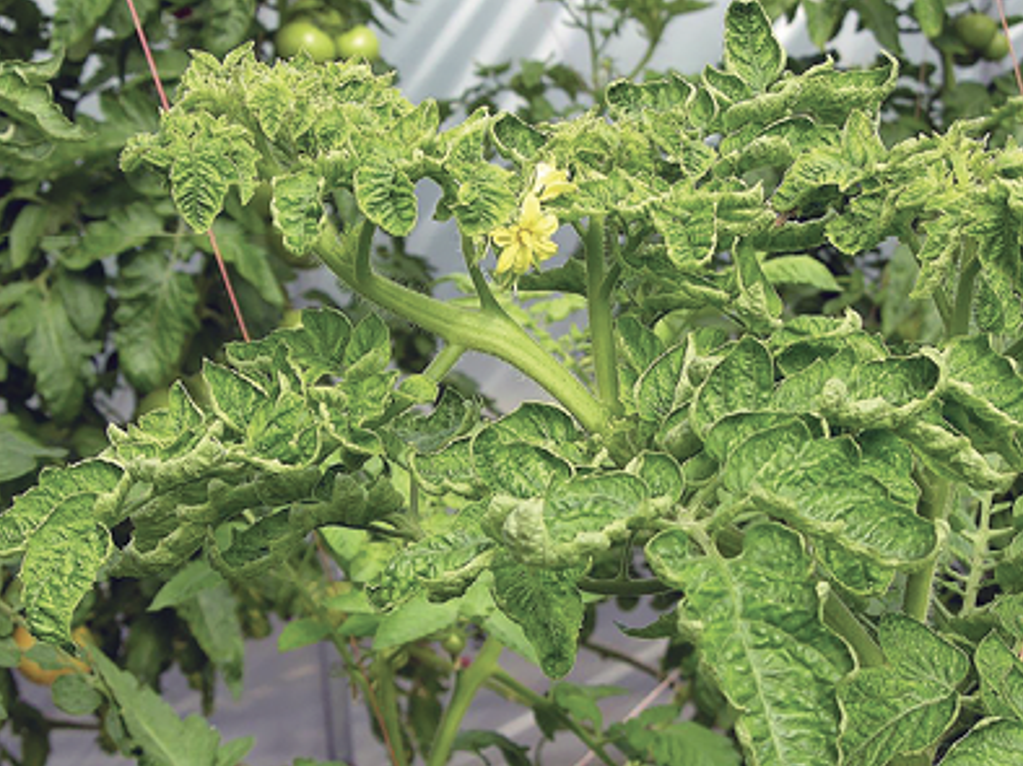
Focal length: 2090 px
### Ranking the green stem at 466,331 and the green leaf at 764,653 by distance from the camera, which comes out farther?
A: the green leaf
B: the green stem
B

### The spot at pixel 873,520 — depth?
A: 687mm
B: 1116mm
C: 423mm
A

### What's the z-distance of the spot at pixel 1021,196 from the camera?
A: 765mm
B: 1568mm
A

### Is the spot at pixel 297,460 nearer than 2000mm to the camera or not?
A: Yes
B: No
A

### distance the green stem at 466,331 and the green leaf at 764,653
A: 348mm
B: 220mm
B

### What's the z-distance of the spot at pixel 710,572 from the camera?
A: 389mm
B: 688mm
B

